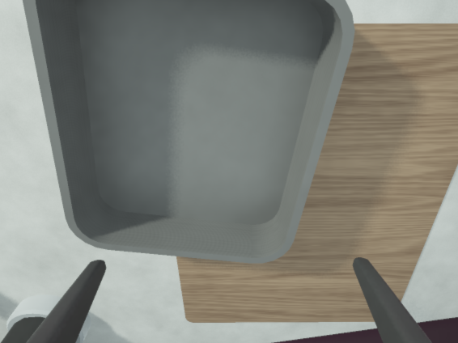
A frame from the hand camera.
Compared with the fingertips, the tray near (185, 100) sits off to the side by 4 cm to the left.
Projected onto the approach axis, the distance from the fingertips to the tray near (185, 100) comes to 13 cm.
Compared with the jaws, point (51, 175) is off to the left.
